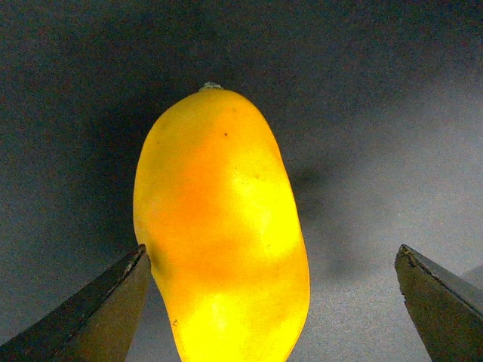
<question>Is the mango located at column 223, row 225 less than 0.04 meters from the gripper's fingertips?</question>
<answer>yes</answer>
